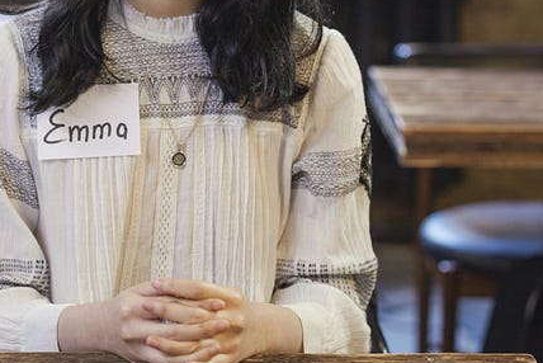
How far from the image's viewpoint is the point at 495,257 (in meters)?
2.78

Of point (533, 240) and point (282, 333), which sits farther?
point (533, 240)

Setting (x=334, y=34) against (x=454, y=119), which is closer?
(x=334, y=34)

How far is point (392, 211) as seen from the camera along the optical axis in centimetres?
477

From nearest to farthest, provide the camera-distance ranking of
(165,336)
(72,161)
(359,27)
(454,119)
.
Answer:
1. (165,336)
2. (72,161)
3. (454,119)
4. (359,27)

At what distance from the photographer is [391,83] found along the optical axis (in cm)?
275

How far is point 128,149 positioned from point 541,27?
3.28 metres

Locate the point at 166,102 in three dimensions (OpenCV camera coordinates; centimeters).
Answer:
(-12, -9, 158)

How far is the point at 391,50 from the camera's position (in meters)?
4.65

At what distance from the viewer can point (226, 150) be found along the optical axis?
157 cm

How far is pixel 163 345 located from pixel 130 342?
6 centimetres

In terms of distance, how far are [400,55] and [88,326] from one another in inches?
74.5

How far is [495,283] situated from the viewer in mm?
2866

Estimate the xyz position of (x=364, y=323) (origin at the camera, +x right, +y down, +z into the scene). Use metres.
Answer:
(0.10, 0.15, 1.57)

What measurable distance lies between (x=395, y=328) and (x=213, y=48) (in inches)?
91.9

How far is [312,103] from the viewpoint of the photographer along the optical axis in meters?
1.62

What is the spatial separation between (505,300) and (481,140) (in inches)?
18.9

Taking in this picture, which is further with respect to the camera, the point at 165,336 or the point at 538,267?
the point at 538,267

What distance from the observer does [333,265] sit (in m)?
1.59

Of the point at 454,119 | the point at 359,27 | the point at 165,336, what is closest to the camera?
the point at 165,336

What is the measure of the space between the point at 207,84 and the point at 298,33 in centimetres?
14

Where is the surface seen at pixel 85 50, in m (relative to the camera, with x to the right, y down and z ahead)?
(-0.20, -0.14, 1.55)

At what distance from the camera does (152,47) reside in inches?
62.7
